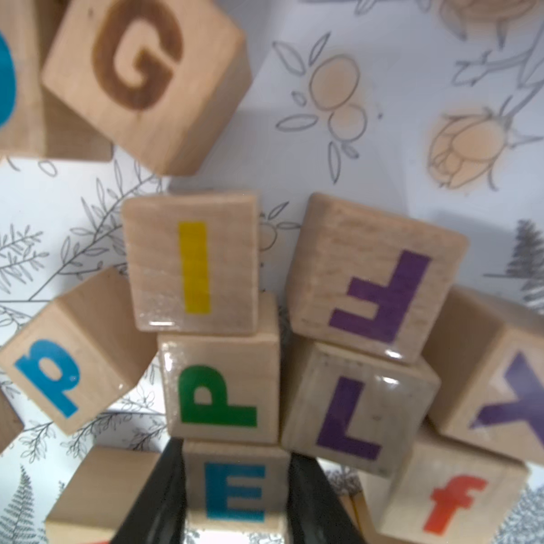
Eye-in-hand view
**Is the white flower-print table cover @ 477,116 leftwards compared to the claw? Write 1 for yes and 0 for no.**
0

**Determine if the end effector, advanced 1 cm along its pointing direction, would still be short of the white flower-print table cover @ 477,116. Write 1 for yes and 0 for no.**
1

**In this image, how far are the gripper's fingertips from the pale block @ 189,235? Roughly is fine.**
3 in.

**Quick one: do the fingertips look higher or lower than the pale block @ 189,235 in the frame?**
Lower.

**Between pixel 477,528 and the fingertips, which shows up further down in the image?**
Pixel 477,528.

